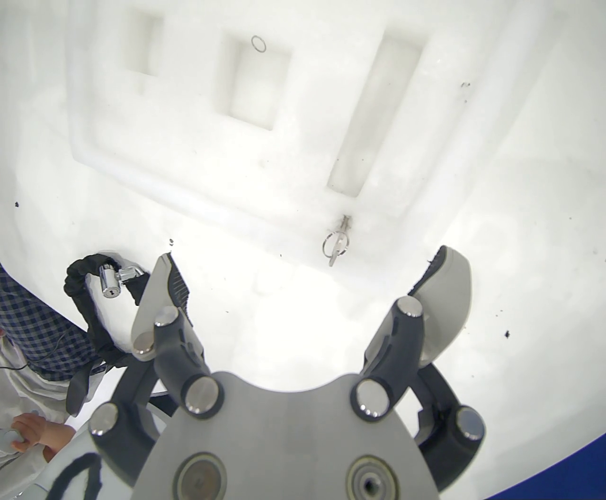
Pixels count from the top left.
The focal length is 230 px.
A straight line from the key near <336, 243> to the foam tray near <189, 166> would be 0.129 metres long.
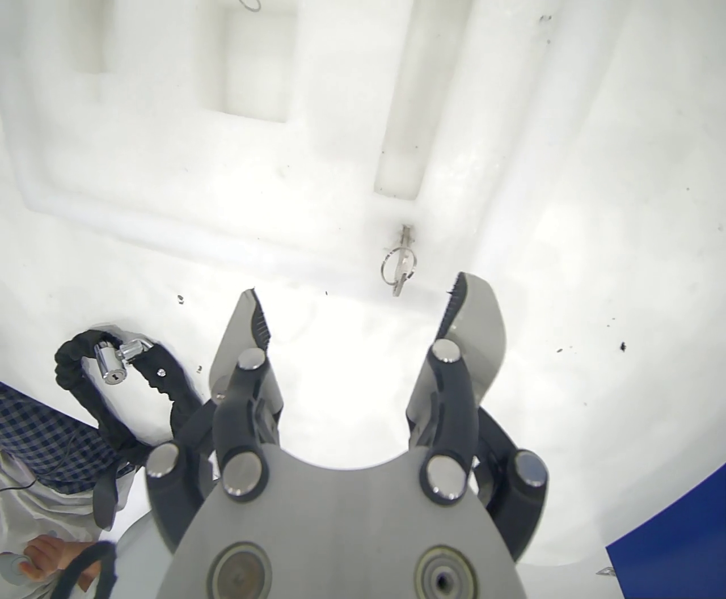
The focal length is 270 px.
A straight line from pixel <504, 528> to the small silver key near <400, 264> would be 0.109 metres long.
